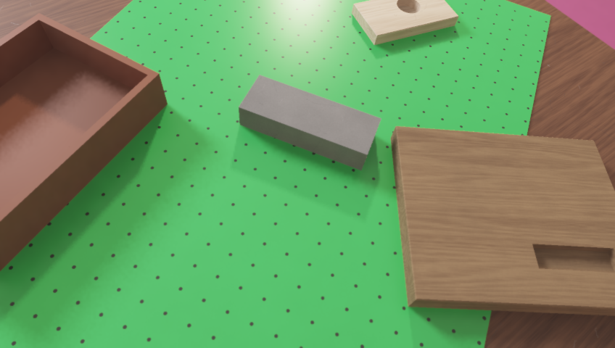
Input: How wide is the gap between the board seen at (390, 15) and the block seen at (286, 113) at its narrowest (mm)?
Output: 81
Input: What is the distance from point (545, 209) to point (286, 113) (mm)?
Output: 158
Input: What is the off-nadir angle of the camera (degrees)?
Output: 32
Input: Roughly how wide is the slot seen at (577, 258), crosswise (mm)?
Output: 14
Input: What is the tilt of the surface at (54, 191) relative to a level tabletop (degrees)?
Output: 90
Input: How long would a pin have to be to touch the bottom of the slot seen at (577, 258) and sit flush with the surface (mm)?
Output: 5
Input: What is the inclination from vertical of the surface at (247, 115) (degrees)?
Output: 0
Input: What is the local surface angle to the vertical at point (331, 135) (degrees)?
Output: 90
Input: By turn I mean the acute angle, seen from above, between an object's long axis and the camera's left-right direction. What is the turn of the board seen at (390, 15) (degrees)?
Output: 24
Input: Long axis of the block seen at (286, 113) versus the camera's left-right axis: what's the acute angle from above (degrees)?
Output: 21
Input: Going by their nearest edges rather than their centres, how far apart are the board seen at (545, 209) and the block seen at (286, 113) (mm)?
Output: 10
